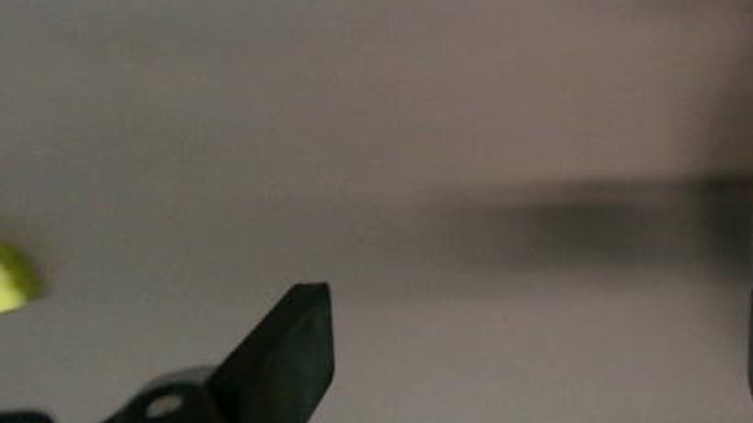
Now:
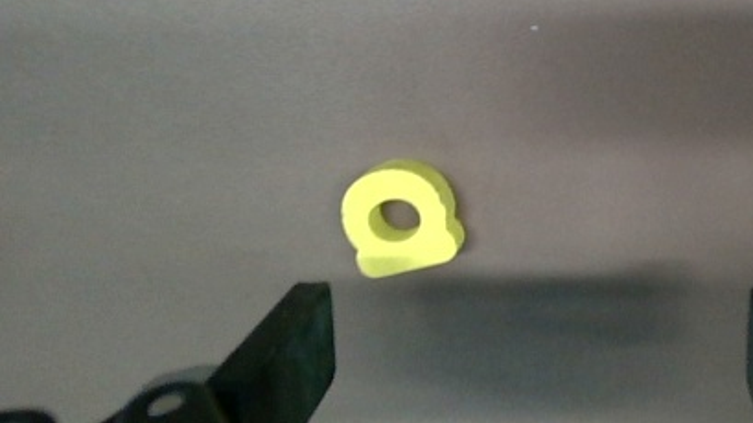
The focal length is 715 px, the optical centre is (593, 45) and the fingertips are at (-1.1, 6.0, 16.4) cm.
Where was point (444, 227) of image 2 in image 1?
[9, 285]
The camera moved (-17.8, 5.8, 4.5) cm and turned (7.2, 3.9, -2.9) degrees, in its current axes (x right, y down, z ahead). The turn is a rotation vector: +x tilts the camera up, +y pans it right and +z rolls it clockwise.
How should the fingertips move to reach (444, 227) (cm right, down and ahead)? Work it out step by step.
Match in image 1: (9, 285)
Lens distortion: small
Without the rotation = (9, 285) rotated by (-7.2, -3.9, 2.9) degrees = (-127, 374)
Parallax in x = -127 - 444 = -571 px
Pixels from centre = -127 - 593 = -720 px
Depth = (focal length * move right - pixels from centre * move ahead) / parallax = (715 * (-17.8) - (-720) * 4.5) / (-571) = (-12727 - (-3240)) / (-571) = -9487 / (-571) = 16.6 cm
Right of the camera = (x - centre x) * depth / focal length = (444 - 593) * 16.6 / 715 = -3.5 cm
Down from the camera = (y - centre y) * depth / focal length = (227 - 45) * 16.6 / 715 = 4.2 cm
From the fingertips = (right, down, depth) - fingertips = (-3.5, 4.2, 16.6) - (-1.1, 6.0, 16.4) = (-2.4, -1.8, 0.2) cm
If I closed now, would that point be between the fingertips? maybe
